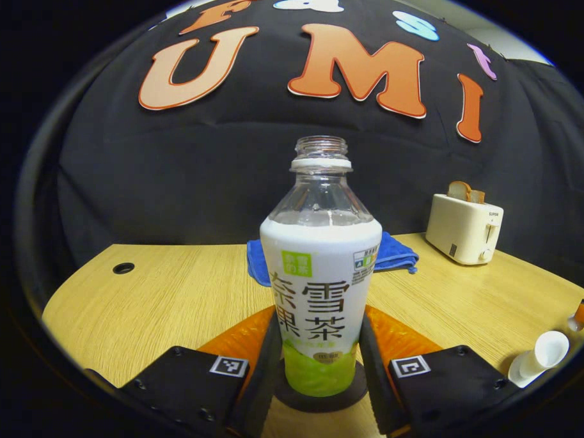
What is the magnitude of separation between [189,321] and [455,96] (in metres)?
0.345

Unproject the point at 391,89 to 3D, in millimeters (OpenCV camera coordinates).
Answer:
(89, -143, 141)

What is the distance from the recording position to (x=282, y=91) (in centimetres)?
13.6

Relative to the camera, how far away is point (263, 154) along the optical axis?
154mm

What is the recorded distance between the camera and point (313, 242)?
0.039 m

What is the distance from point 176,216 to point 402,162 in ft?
0.713

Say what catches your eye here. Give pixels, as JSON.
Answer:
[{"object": "dark round coaster", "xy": [350, 398]}, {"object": "uncapped water bottle", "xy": [321, 272]}, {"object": "teacup", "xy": [539, 360]}]

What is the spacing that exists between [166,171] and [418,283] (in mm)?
214

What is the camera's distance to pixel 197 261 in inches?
5.51

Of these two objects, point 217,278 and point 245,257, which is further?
point 245,257

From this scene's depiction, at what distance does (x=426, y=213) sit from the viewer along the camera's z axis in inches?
8.01

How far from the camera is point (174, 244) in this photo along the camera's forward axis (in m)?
0.168

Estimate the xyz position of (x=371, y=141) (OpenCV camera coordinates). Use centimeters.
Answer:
(6.9, -7.9, 16.1)

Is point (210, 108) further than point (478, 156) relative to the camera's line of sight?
No

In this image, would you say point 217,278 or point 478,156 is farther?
point 478,156

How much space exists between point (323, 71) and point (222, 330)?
215mm

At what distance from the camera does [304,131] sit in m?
0.151

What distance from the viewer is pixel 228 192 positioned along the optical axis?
0.527ft
